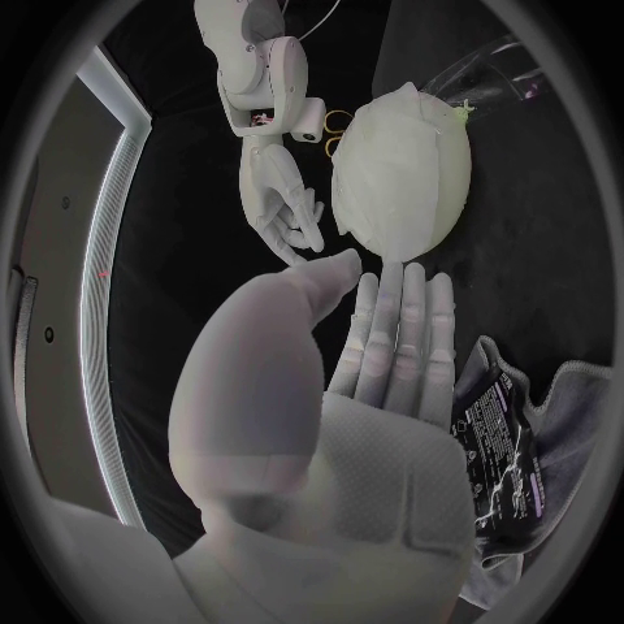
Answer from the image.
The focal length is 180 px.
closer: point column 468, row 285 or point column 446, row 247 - Point column 468, row 285.
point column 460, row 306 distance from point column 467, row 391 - 3 inches.
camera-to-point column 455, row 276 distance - 7 inches.
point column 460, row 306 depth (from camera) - 7 inches.
